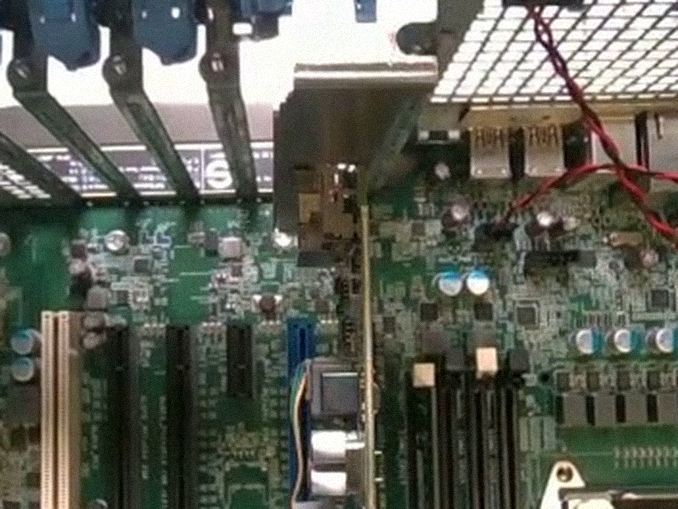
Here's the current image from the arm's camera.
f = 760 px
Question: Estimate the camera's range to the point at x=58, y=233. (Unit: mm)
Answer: 261

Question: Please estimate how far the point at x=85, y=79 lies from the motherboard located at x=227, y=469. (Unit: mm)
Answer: 146

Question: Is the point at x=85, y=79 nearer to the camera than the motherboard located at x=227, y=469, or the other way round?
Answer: point at x=85, y=79

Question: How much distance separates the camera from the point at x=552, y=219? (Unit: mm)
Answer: 260

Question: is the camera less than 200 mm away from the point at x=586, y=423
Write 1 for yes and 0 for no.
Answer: 0

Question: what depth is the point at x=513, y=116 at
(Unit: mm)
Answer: 248

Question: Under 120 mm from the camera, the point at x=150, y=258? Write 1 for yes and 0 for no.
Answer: 0

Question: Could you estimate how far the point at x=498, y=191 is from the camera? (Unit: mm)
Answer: 272

